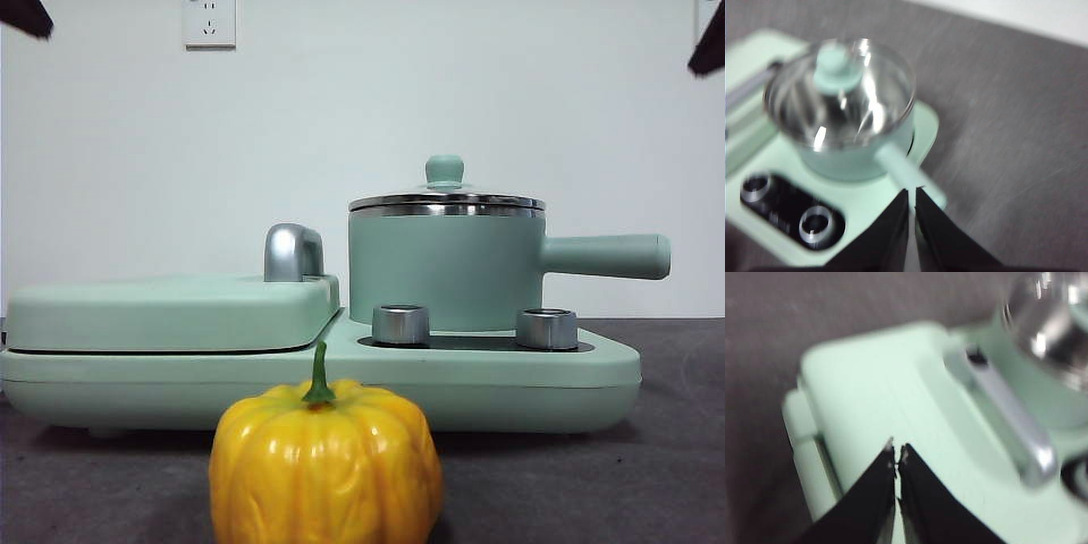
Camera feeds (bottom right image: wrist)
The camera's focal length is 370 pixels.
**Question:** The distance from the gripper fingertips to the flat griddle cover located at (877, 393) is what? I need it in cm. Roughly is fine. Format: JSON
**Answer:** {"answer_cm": 21}

